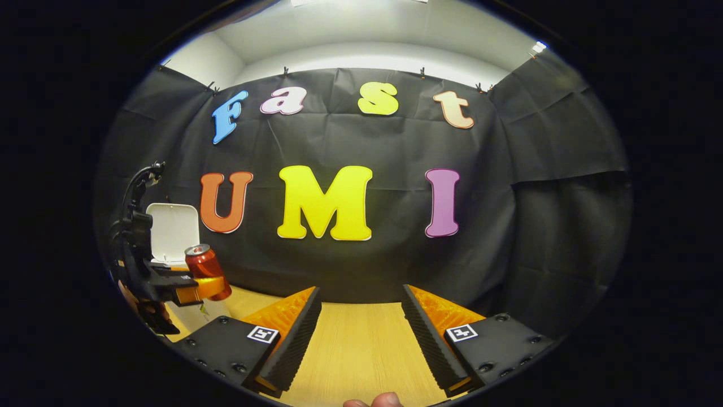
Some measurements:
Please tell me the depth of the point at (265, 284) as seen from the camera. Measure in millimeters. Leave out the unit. 665
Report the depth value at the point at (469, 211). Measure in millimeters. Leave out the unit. 735
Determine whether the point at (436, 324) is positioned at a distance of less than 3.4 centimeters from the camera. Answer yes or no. No
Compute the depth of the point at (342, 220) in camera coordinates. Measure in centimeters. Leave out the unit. 68.3
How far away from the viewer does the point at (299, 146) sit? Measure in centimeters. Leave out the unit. 70.1
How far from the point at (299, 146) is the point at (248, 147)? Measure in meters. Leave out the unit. 0.258
